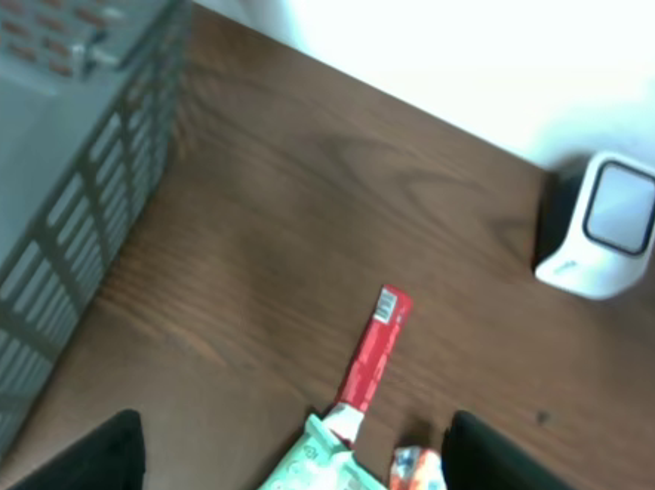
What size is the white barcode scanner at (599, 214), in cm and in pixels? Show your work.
Actual span: about 14.5 cm
Edges: (576, 294), (618, 154)
Span in the image = sqrt((618 - 576)^2 + (294 - 154)^2) = 146 px
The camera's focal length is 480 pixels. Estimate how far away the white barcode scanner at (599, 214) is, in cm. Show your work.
Distance = focal length * actual span / span in the image = 480 * 14.5 / 146 = 47.7 cm
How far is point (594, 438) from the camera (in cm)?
45.8
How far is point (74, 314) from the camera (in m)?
0.33
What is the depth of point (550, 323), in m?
0.49
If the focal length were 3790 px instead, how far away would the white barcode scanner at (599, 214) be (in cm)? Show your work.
Distance = focal length * actual span / span in the image = 3790 * 14.5 / 146 = 376.4 cm
